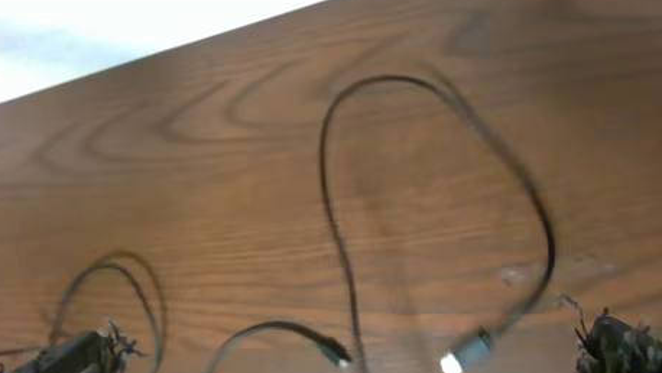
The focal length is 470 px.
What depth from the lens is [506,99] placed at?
0.41 metres

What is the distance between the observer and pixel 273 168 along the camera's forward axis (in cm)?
47.3

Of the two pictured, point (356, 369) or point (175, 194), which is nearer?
point (356, 369)

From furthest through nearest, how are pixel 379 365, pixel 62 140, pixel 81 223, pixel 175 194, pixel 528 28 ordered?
1. pixel 62 140
2. pixel 81 223
3. pixel 175 194
4. pixel 528 28
5. pixel 379 365

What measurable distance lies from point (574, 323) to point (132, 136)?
495 millimetres

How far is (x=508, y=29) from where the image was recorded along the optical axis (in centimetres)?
42.2

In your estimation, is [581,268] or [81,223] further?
[81,223]

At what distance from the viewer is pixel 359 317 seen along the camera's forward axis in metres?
0.40

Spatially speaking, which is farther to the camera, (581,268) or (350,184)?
(350,184)

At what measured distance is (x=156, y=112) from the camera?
0.55m

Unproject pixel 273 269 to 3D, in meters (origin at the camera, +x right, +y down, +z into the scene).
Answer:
(-0.054, 0.079, 0.443)

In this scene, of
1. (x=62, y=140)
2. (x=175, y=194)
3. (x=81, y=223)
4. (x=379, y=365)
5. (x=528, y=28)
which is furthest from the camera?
(x=62, y=140)

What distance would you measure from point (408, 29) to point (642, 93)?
0.21 m

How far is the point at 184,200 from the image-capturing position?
0.50 m

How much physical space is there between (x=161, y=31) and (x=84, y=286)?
30.3 cm

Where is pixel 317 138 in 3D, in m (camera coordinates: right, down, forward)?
(-0.013, -0.047, 0.464)

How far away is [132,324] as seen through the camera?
485mm

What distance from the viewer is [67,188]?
575 mm

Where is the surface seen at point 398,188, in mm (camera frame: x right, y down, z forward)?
(60, 2, 419)

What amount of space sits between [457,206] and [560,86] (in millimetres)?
132

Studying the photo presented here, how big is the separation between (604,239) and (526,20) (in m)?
0.20

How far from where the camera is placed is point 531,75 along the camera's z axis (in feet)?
1.32

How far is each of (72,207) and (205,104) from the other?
20.9cm
